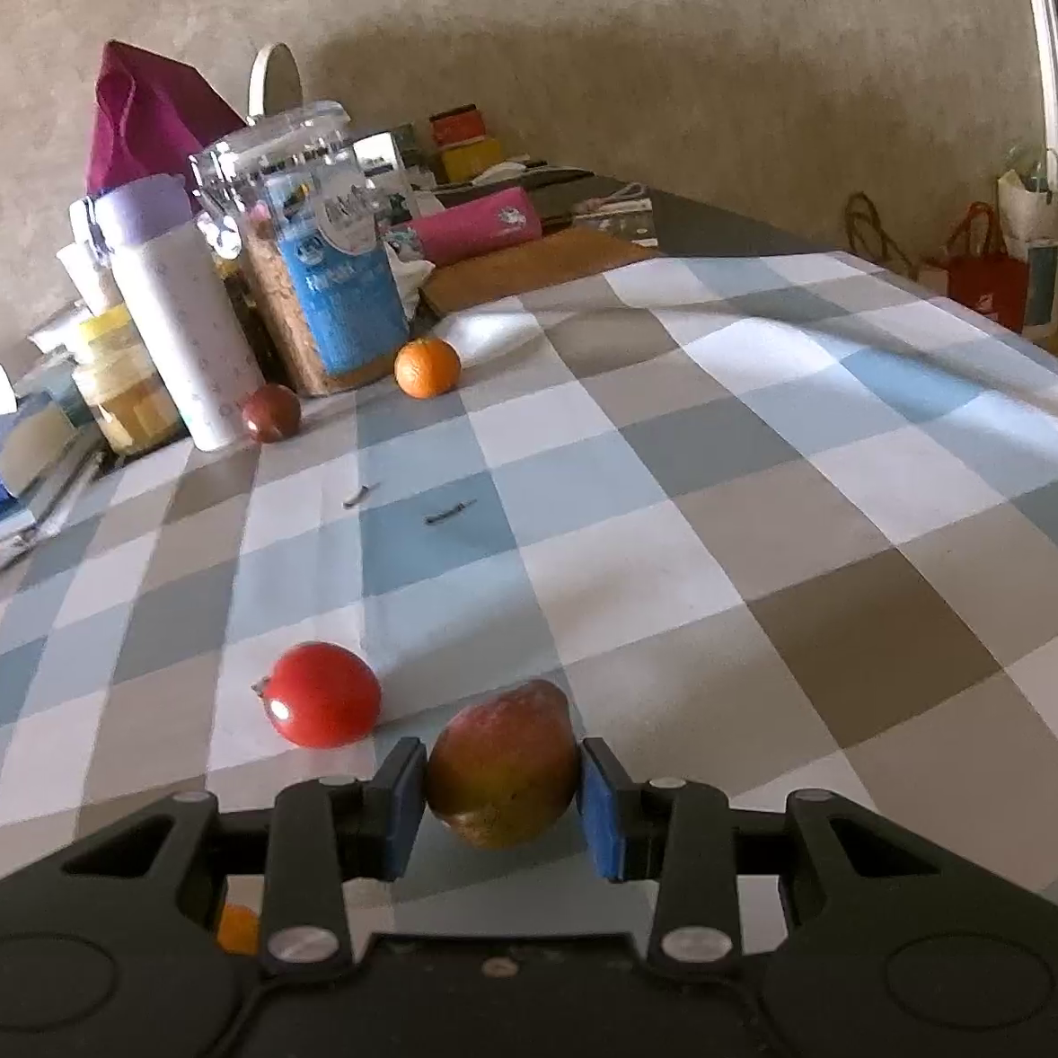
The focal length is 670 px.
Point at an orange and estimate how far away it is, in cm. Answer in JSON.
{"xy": [429, 366], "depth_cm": 37.3}
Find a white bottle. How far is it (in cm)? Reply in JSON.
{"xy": [164, 273], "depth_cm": 34.4}
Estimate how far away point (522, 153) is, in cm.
129.1
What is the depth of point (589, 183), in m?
0.845
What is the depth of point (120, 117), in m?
0.572
